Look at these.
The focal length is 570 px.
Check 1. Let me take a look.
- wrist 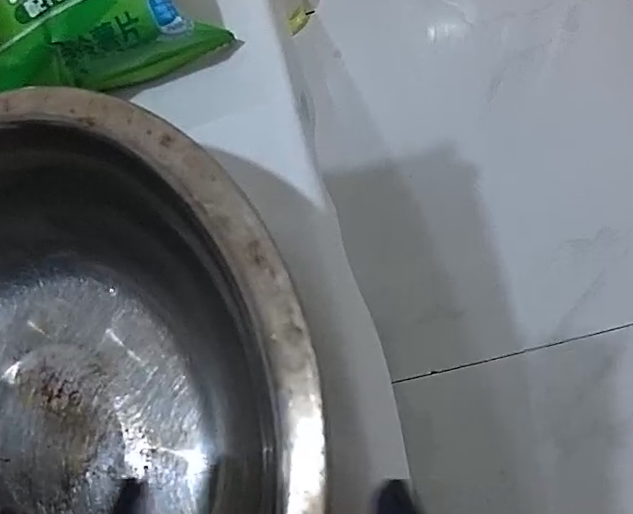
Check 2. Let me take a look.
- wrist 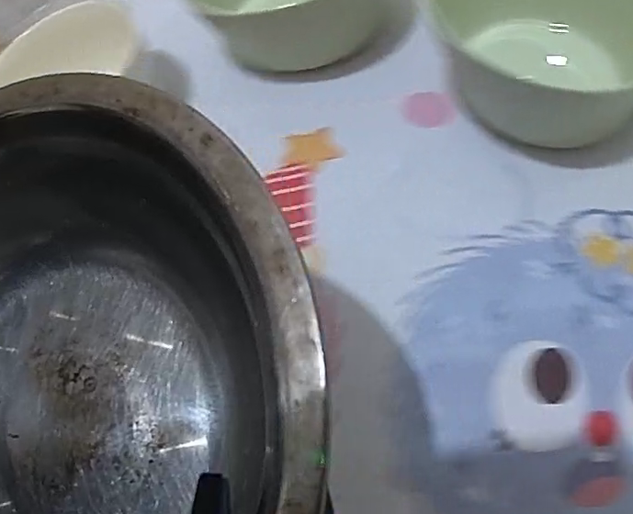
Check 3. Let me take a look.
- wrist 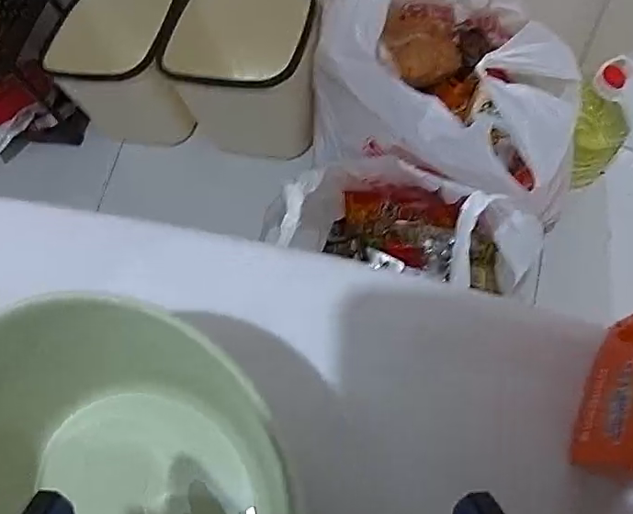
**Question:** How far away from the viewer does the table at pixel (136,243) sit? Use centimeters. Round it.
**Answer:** 19 centimetres.

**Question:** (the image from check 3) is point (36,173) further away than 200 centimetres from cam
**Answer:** No.

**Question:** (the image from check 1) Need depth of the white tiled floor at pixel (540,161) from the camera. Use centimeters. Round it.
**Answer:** 89 centimetres.

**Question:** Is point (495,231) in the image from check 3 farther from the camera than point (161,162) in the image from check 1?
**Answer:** Yes.

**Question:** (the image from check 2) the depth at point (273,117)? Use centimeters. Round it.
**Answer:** 30 centimetres.

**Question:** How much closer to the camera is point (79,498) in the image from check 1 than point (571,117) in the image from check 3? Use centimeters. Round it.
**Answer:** 46 centimetres.

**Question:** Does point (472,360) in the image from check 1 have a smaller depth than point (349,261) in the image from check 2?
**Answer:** No.

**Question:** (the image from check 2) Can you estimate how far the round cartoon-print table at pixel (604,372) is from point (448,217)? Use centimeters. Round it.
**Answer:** 10 centimetres.

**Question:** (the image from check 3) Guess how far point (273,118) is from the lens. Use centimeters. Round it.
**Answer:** 87 centimetres.

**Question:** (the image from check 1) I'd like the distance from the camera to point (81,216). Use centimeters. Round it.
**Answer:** 15 centimetres.

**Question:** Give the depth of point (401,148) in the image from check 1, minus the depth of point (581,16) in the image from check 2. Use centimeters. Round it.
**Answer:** 67 centimetres.

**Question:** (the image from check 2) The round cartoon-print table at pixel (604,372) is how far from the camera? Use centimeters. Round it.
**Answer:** 21 centimetres.

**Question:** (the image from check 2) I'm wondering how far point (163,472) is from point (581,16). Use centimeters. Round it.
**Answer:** 29 centimetres.

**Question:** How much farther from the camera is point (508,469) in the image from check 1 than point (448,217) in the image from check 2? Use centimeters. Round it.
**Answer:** 51 centimetres.

